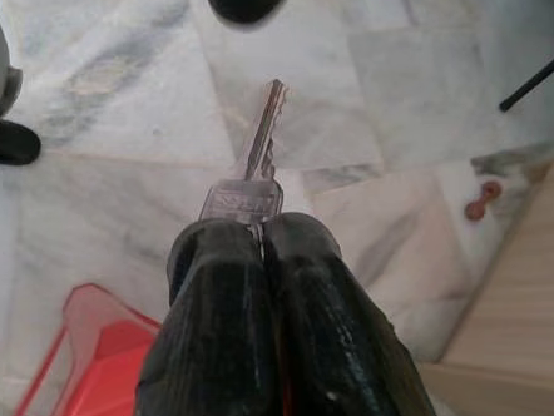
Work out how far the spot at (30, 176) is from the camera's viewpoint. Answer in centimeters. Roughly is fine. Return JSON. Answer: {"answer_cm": 77}
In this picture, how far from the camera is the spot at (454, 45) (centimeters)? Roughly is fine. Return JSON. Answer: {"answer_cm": 117}
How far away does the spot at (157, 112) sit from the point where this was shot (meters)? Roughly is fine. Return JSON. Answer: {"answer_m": 0.87}
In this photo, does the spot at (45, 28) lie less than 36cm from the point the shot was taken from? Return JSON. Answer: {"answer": false}
